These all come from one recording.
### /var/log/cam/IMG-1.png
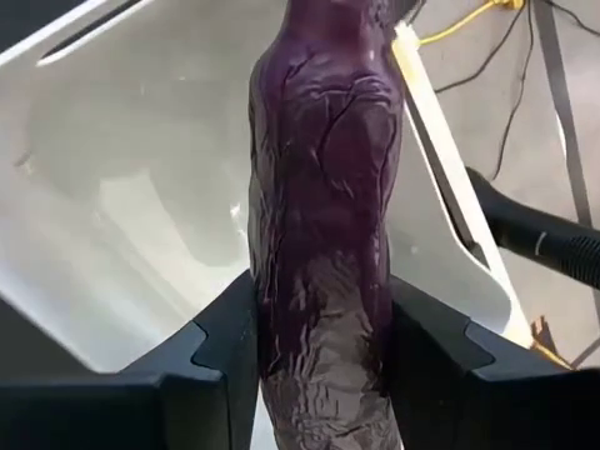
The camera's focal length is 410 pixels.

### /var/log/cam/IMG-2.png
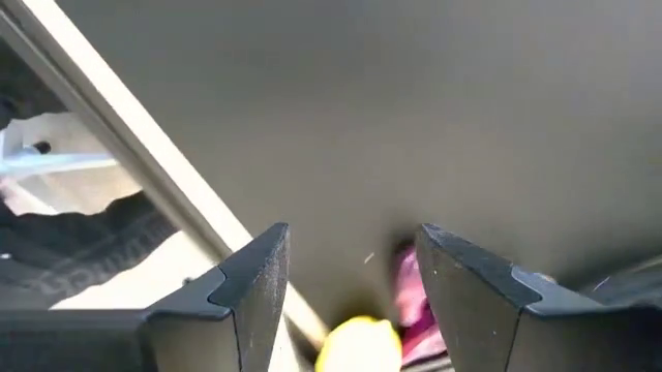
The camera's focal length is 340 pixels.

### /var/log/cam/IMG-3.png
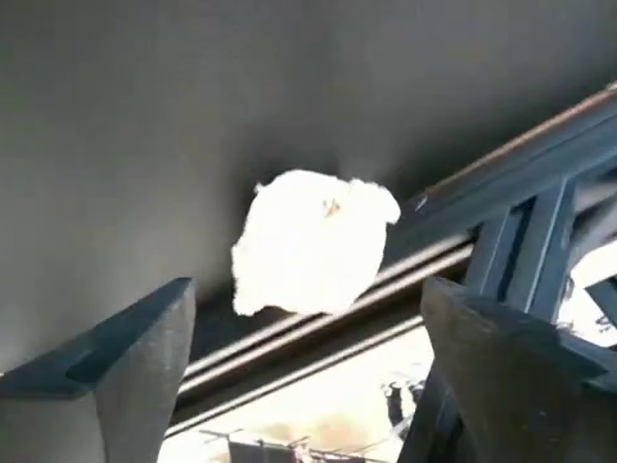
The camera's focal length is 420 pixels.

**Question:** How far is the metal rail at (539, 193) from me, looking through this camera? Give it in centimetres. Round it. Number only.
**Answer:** 15

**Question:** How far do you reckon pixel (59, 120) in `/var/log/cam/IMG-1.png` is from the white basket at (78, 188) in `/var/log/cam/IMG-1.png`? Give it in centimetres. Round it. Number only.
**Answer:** 3

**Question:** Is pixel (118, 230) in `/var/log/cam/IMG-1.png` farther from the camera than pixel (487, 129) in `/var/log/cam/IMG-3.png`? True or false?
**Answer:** True.

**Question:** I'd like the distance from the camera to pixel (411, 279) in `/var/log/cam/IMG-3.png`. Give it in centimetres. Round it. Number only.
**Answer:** 17

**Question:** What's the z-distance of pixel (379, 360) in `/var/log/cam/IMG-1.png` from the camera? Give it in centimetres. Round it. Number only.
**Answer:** 8

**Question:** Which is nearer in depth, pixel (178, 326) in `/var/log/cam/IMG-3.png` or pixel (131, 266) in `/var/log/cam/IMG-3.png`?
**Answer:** pixel (178, 326) in `/var/log/cam/IMG-3.png`

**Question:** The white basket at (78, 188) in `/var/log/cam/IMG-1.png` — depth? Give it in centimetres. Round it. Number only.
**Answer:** 17

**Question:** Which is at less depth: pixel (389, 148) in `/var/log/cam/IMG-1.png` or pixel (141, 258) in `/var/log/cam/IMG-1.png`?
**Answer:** pixel (389, 148) in `/var/log/cam/IMG-1.png`

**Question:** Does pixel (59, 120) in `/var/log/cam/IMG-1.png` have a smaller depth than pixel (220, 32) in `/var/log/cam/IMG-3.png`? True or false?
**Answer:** False.

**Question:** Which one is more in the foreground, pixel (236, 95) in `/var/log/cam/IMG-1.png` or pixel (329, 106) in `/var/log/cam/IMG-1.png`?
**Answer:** pixel (329, 106) in `/var/log/cam/IMG-1.png`

